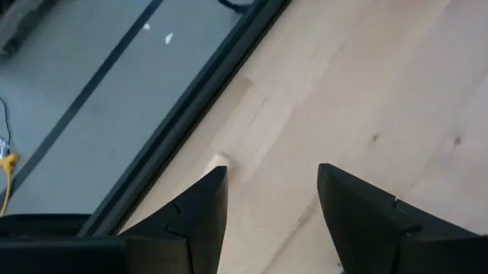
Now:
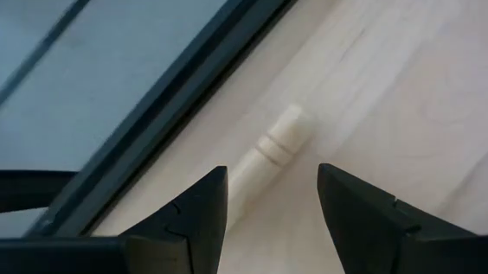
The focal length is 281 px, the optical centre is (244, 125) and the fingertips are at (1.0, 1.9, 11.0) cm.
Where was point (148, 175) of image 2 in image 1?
[139, 207]
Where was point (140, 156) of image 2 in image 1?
[133, 195]
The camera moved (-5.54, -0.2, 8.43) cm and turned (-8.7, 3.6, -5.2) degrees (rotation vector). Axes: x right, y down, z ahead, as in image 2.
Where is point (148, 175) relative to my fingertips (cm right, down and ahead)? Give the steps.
In image 1: (139, 207)
Lens distortion: small
Corrected for the turn = (139, 207) rotated by (8.7, -3.6, 5.2) degrees = (117, 153)
Parallax in x = 117 - 148 = -31 px
Pixels from centre = 117 - 244 = -127 px
Depth = (focal length × move right - pixels from centre × move ahead) / parallax = (281 × (-5.54) - (-127) × 8.43) / (-31) = (-1556.74 - (-1070.61)) / (-31) = -486.13 / (-31) = 15.7 cm
Right of the camera = (x - centre x) × depth / focal length = (148 - 244) × 15.7 / 281 = -5.4 cm
Down from the camera = (y - centre y) × depth / focal length = (175 - 125) × 15.7 / 281 = 2.8 cm
Offset = (right, down, depth) - fingertips = (-5.4, 2.8, 15.7) - (1.0, 1.9, 11.0) = (-6.4, 0.9, 4.7) cm
Would closing now pinch that exact spot? no
